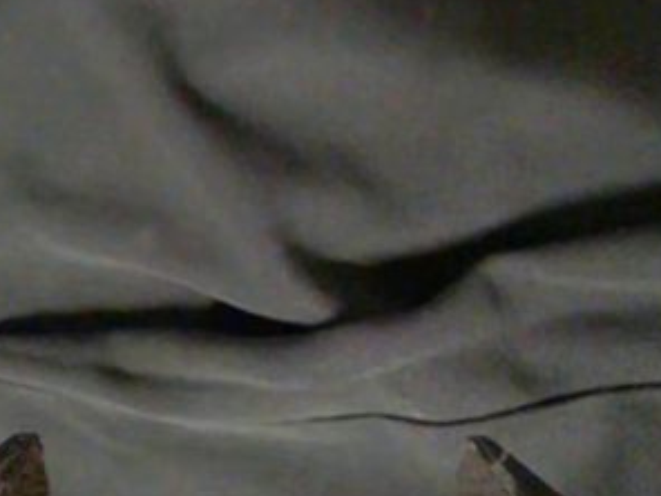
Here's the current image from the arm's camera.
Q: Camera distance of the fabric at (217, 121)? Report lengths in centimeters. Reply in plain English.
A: Relative to the camera, the fabric at (217, 121) sits at a depth of 18.6cm.
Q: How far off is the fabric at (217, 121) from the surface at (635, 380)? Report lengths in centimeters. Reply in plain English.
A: The actual distance between the surface at (635, 380) and the fabric at (217, 121) is close to 11.9cm.
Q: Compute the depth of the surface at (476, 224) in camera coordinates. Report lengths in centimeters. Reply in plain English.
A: Looking through the camera, the surface at (476, 224) is about 18.0cm away.
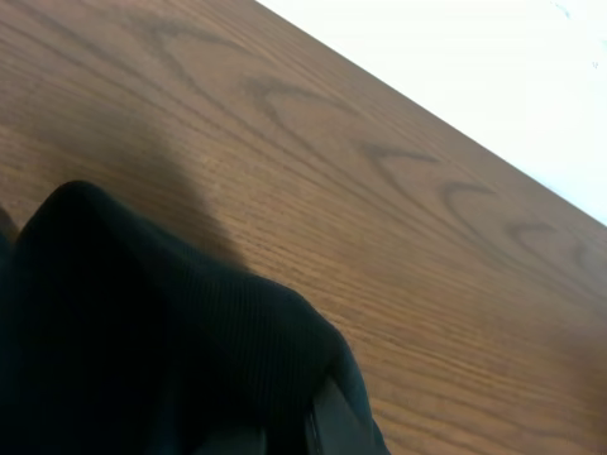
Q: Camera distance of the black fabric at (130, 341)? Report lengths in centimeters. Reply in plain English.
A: Relative to the camera, the black fabric at (130, 341) sits at a depth of 17.2cm.
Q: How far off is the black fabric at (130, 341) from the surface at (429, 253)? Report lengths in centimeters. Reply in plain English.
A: The actual distance between the surface at (429, 253) and the black fabric at (130, 341) is close to 25.6cm.
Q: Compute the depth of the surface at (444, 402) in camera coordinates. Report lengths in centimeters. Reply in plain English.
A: Looking through the camera, the surface at (444, 402) is about 29.4cm away.
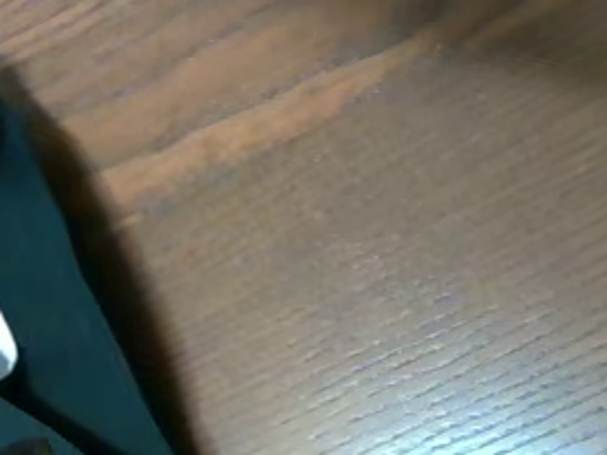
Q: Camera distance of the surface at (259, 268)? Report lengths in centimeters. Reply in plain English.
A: Relative to the camera, the surface at (259, 268) sits at a depth of 27.2cm.
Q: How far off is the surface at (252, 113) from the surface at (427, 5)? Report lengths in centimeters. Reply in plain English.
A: The actual distance between the surface at (427, 5) and the surface at (252, 113) is close to 7.5cm.
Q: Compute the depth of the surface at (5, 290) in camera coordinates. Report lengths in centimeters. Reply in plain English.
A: Looking through the camera, the surface at (5, 290) is about 27.7cm away.
